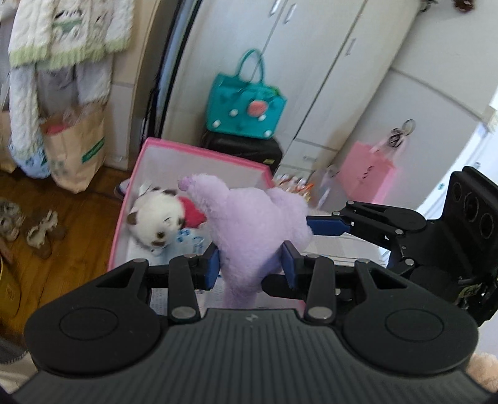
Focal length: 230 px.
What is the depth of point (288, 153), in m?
1.307
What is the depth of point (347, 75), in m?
1.014
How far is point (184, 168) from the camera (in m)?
0.361
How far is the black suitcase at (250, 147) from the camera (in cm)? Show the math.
Real span ≈ 35.2 cm
Edge pixels: (206, 131), (281, 159)
Apparent span = √((281 − 206)² + (159 − 131)²) = 80 px
Distance from the camera = focal length × real span / apparent span = 230 × 35.2 / 80 = 101.2 cm
